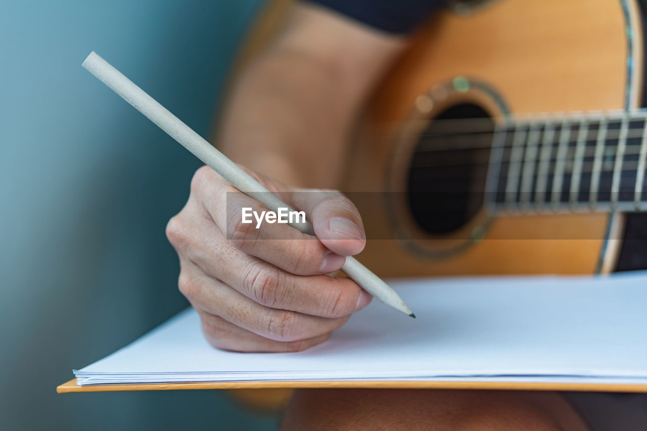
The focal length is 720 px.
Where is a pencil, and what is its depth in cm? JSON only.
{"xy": [228, 168], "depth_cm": 26.4}
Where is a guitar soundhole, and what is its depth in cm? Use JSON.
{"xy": [450, 170], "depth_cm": 51.1}
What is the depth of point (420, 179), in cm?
52.8
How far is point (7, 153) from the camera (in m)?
0.354
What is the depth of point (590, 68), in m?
0.458
